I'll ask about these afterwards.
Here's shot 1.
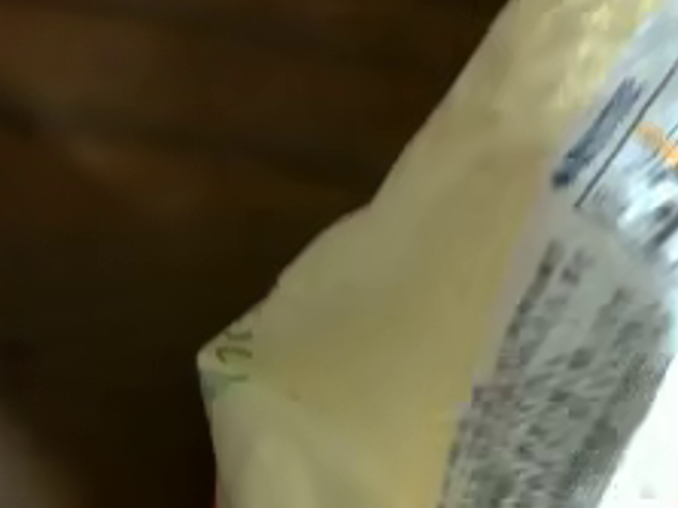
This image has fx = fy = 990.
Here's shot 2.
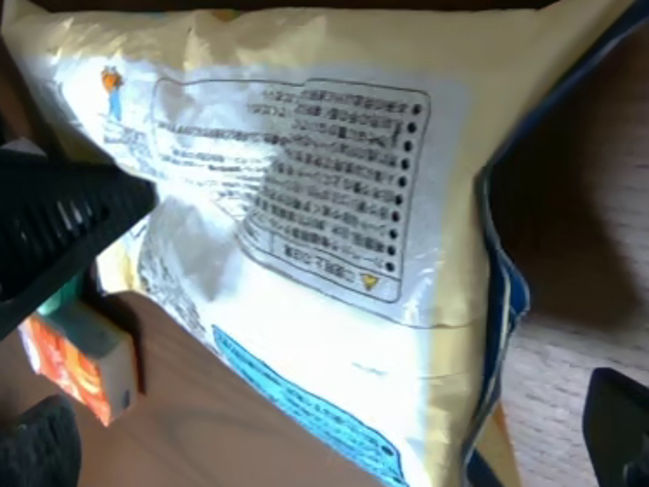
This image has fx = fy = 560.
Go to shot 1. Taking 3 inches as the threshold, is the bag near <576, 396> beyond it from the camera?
yep
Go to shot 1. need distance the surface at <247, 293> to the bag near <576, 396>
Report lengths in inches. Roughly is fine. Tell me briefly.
approx 3 inches
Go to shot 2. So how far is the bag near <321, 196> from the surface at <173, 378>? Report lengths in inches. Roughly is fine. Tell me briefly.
~8 inches
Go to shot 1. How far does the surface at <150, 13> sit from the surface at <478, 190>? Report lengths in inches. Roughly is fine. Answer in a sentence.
I get 2 inches.
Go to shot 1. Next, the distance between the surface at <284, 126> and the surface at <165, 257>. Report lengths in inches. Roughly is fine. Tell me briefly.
approx 1 inch
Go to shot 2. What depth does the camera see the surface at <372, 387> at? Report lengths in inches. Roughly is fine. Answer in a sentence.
I'd estimate 4 inches.
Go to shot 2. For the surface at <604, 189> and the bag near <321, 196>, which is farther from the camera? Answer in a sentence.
The surface at <604, 189> is further away.
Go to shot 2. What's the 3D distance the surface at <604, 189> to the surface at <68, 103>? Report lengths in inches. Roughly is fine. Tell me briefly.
Roughly 6 inches.
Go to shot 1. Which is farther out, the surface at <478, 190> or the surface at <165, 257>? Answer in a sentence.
It would be the surface at <165, 257>.
